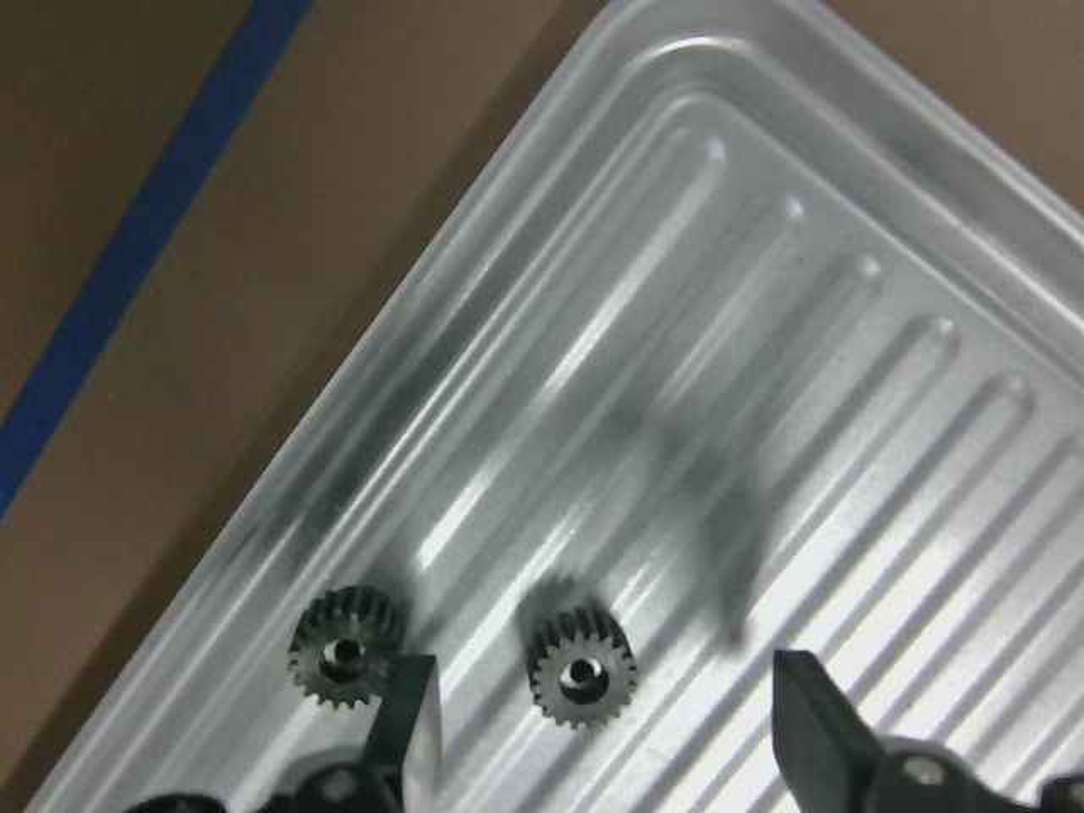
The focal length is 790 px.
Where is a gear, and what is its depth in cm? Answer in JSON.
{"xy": [581, 664], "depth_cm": 16.0}
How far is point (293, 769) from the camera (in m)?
0.168
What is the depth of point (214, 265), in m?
0.158
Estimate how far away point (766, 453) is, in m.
0.161
